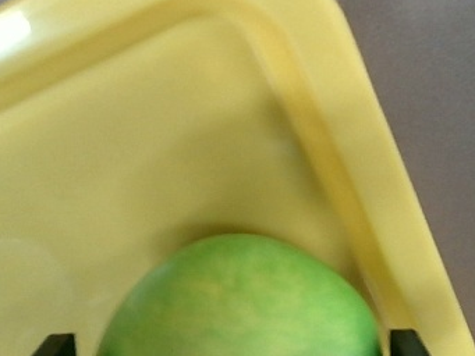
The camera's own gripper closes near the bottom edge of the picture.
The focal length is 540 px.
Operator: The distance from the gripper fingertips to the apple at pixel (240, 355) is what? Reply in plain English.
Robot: From the end effector fingertips to the apple at pixel (240, 355) it is 0.044 meters.
